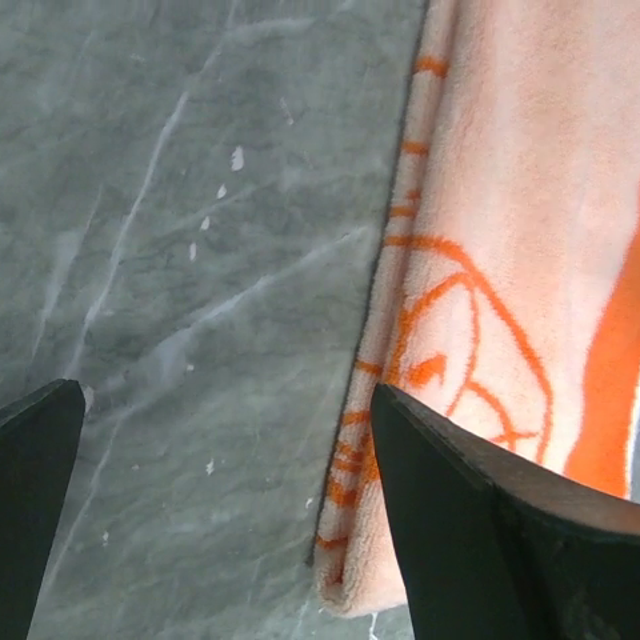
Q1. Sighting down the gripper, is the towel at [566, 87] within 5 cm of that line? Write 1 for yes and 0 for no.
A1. 0

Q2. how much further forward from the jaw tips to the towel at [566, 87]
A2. 11.9 cm.

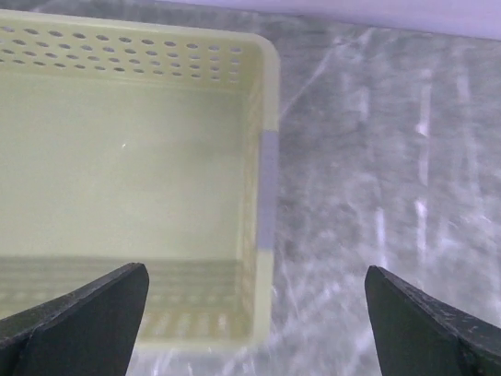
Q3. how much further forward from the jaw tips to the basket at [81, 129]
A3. 18.0 cm.

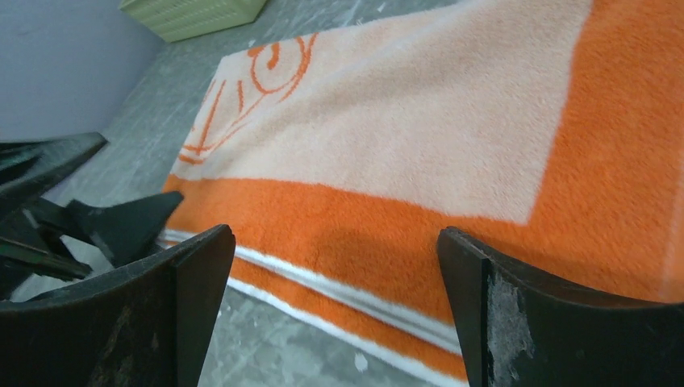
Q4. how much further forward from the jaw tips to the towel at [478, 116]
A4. 5.3 cm.

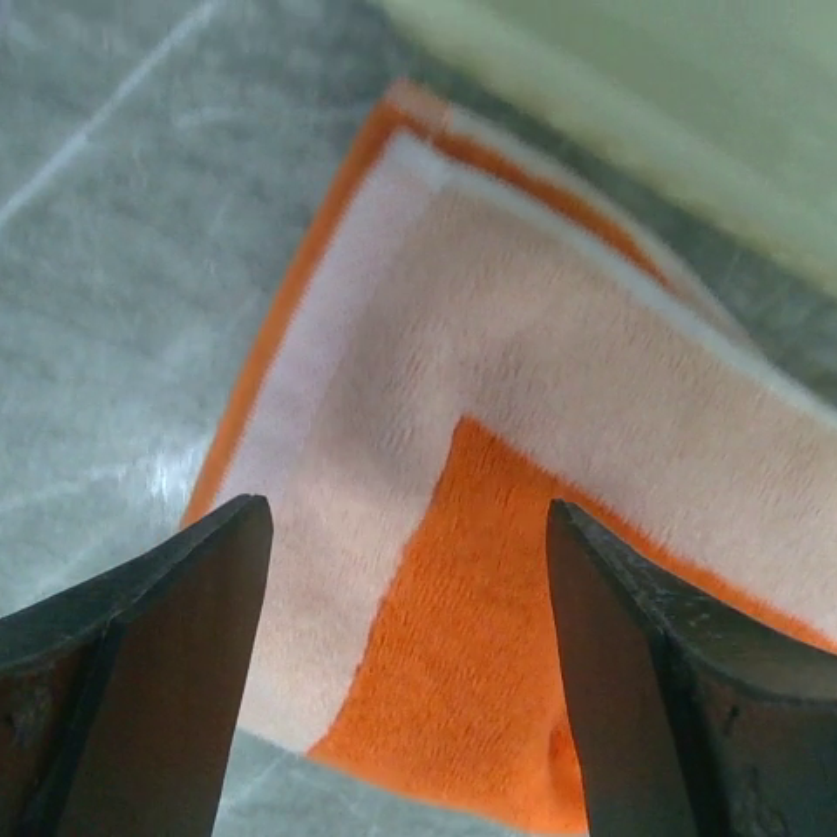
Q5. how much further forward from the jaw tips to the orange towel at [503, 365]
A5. 4.6 cm.

